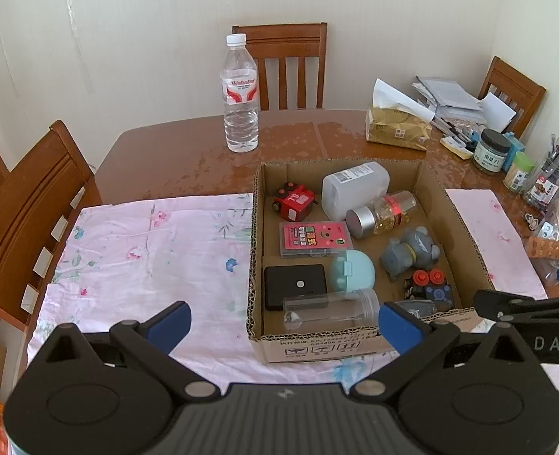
[request] How far does the spot at column 463, row 287 sit from the spot at column 478, row 303 (centimetres)?
[reply] 17.3 cm
[request] The spot at column 463, row 78: more than 50 cm from the lens or not?
[reply] yes
[request] Range to the spot at column 433, row 47 (centimetres)?
[reply] 104.0 cm
[request] what's the real distance the spot at column 122, row 284 to the spot at column 281, row 376
[centimetres]
[reply] 23.4 cm
[request] Give the depth of the spot at column 122, row 284 relative to the camera. [centimetres]
[reply] 33.7 cm
[request] Which lies at the greater depth: the spot at column 281, row 376 or the spot at column 478, row 303?
[reply] the spot at column 281, row 376
[request] The spot at column 494, row 43 closer than 200 cm to the lens?
[reply] yes
[request] how far apart the spot at column 494, row 43 and the spot at column 433, row 47
[centimetres]
[reply] 40.4 cm
